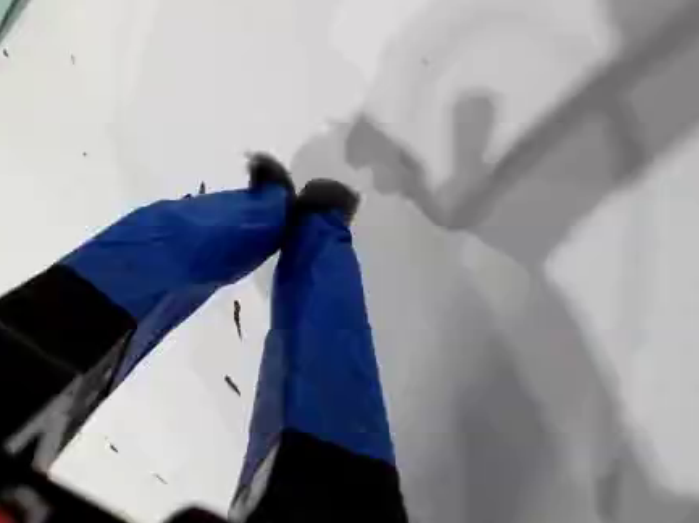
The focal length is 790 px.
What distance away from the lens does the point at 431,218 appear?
0.164 meters

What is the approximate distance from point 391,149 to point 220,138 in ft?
0.168

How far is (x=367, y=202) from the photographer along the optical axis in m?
0.173

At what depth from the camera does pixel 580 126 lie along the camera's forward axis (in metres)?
0.143

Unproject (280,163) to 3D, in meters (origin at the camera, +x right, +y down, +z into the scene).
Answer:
(-0.016, -0.023, 0.186)

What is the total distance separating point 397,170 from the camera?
16.7 centimetres

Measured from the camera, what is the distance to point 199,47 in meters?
0.197

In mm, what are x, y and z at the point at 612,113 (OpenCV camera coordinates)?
(44, -25, 139)

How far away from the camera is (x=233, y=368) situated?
21.7cm

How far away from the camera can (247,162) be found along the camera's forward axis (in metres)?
0.192

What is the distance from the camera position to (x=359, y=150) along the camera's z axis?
0.171 meters

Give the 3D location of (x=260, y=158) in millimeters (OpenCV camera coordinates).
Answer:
(-21, -25, 189)

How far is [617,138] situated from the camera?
0.140 metres
